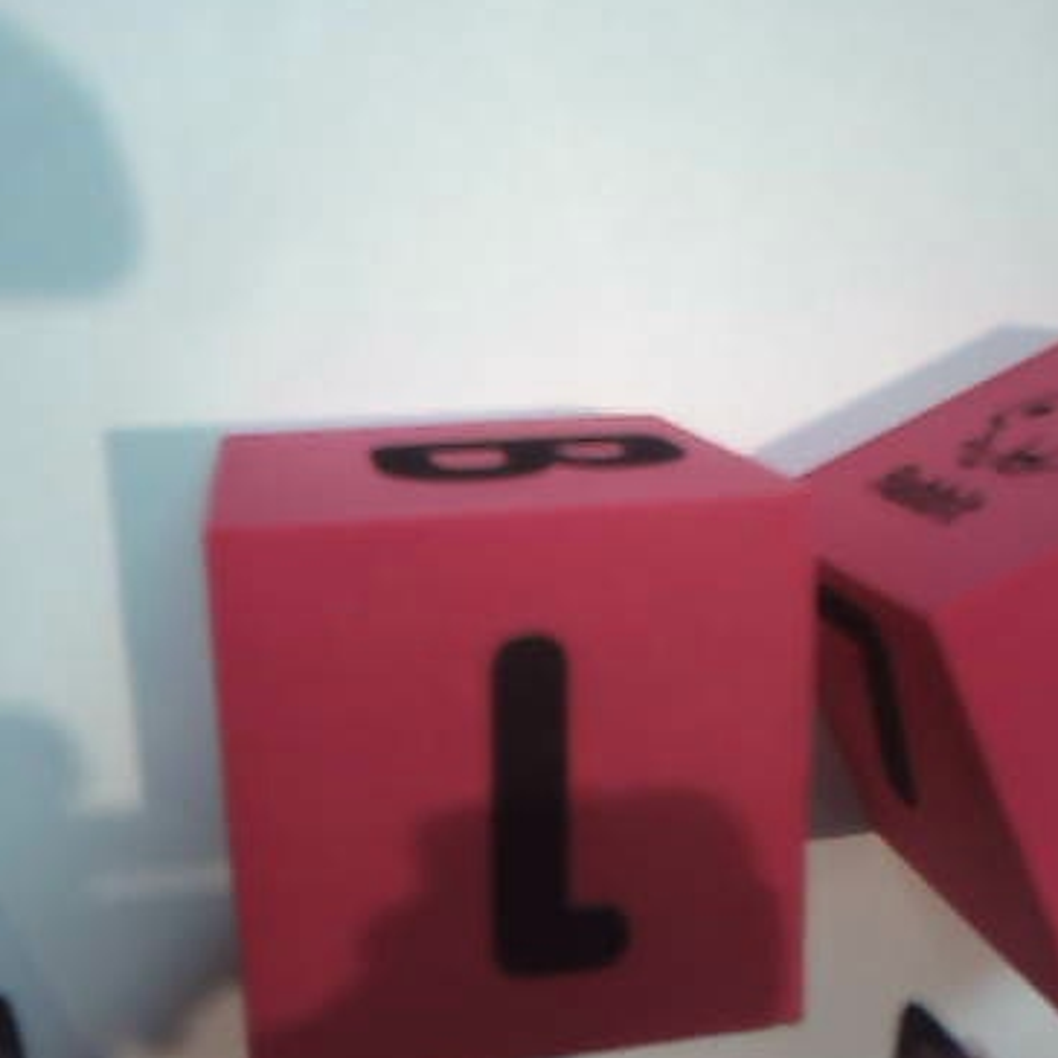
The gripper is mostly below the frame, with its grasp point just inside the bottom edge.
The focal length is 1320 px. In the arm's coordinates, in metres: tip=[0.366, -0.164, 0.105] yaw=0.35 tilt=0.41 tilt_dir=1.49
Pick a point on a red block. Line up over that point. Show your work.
Red block: at (513, 649)
Where the gripper would land: (431, 923)
Offset right in the image ≈ 0.006 m
Offset up in the image ≈ 0.025 m
Image right, in the arm's axes = (cos(yaw), sin(yaw)) = (cos(0.35), sin(0.35)) = (0.939, 0.343)
Image up, in the arm's axes = (-sin(yaw), cos(yaw)) = (-0.343, 0.939)
Move = offset right × image right + offset up × image up = 0.006 × (0.939, 0.343) + 0.025 × (-0.343, 0.939) = (-0.003, 0.026) m
Goal = tip + move = (0.366, -0.164) + (-0.003, 0.026) = (0.363, -0.138) m
Length of the move = √((-0.003)² + 0.026²) = 0.026 m
Lined up before moving (within 0.02 m)? 0.026 ≥ 0.02, so no
